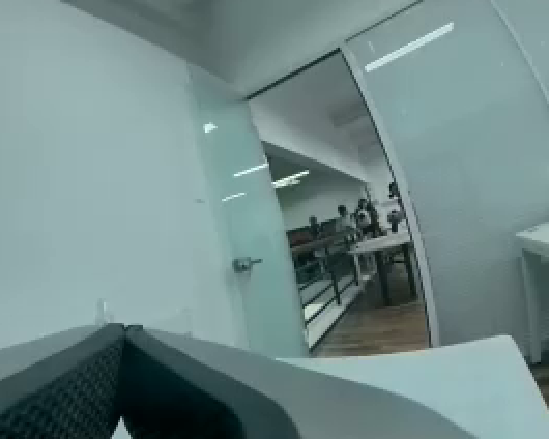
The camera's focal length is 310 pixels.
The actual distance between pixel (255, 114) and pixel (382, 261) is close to 2.41 m.
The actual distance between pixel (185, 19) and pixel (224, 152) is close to 1.52 m.
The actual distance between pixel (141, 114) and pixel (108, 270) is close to 0.83 m.
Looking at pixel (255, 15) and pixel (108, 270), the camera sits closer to pixel (108, 270).
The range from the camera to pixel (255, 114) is 2.70 m.
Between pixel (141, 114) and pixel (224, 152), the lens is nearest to pixel (141, 114).
